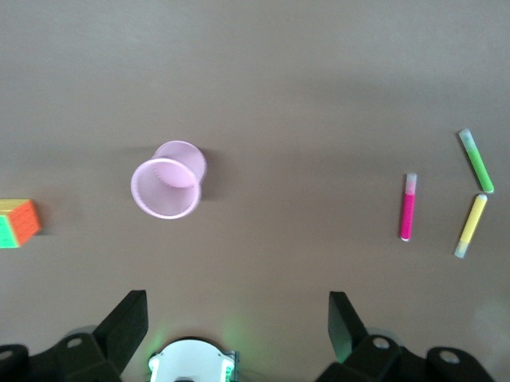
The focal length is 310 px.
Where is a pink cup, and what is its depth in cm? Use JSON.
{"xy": [167, 189], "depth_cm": 49.9}
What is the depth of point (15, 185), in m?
0.509
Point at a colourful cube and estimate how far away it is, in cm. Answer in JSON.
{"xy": [17, 223], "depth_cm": 49.4}
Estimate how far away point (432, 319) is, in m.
0.672
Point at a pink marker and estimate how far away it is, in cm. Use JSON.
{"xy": [409, 208], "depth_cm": 54.1}
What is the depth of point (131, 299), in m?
0.138
